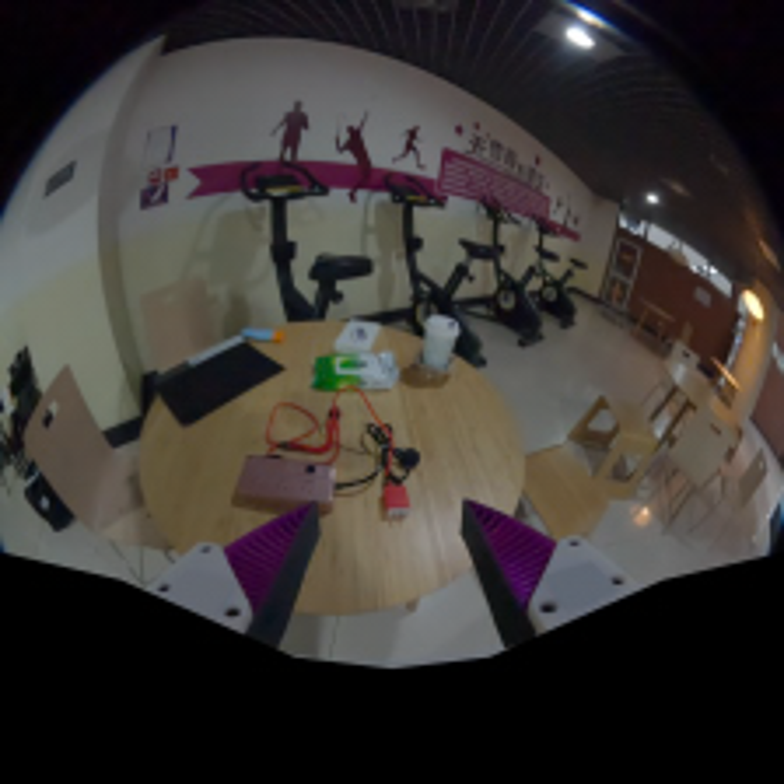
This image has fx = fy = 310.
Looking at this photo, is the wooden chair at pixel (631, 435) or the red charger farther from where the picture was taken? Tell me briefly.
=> The wooden chair lies farther out.
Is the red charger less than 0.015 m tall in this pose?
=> No
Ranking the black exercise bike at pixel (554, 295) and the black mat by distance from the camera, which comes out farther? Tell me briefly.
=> The more distant is the black exercise bike.
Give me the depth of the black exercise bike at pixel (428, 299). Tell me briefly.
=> Approximately 2.273 m.
